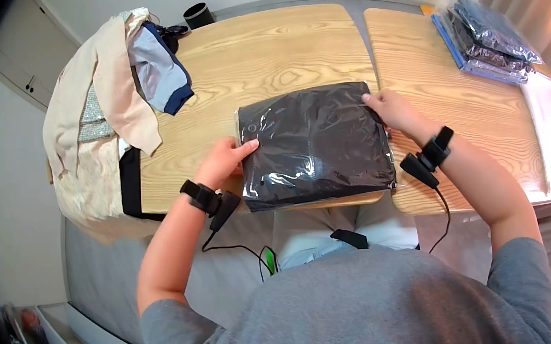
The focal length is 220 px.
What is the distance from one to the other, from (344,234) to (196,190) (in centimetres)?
33.9

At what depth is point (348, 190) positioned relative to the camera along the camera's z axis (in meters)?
0.342

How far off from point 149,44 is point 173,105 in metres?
0.247

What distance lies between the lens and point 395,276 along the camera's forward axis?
194 mm

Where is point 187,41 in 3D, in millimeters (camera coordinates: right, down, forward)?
(-301, -420, 600)

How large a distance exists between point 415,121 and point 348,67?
24.4 cm

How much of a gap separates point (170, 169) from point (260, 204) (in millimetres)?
249

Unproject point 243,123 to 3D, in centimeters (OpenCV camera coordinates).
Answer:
(-6.1, -9.1, 41.5)

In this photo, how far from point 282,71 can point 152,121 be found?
1.156 feet

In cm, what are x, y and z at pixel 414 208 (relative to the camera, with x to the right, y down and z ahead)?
(24.2, 6.5, 33.5)

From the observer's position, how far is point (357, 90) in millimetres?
383

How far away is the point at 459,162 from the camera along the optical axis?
23.1cm

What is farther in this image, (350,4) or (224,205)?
(350,4)

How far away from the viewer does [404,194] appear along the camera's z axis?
0.346m

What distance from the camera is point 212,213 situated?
358mm

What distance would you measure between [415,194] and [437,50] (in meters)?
0.409

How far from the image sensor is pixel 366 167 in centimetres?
32.7

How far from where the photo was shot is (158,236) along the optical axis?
0.938 feet

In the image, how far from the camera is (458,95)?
36.0cm
